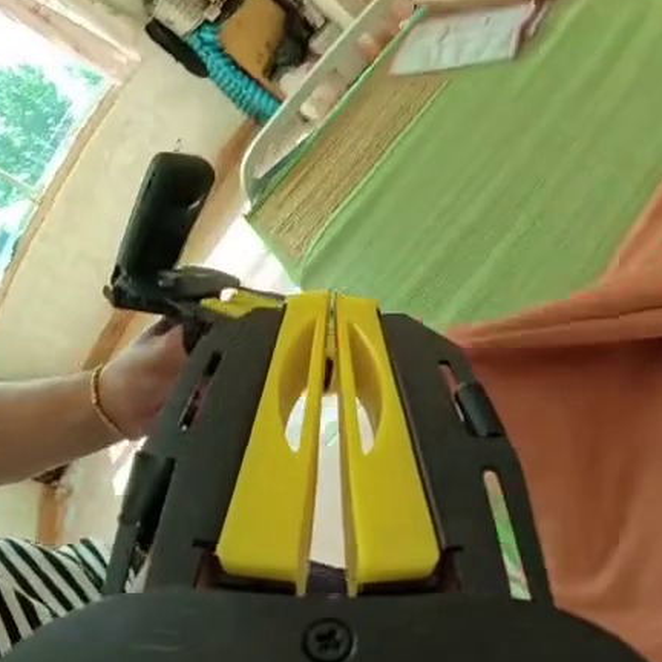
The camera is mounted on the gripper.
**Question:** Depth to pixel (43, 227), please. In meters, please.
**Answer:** ~2.704 meters.

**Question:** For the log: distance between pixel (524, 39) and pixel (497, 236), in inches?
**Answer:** ~16.0 inches.

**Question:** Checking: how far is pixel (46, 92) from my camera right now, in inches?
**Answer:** ~89.5 inches.

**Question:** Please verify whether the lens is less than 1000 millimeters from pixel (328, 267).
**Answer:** Yep.

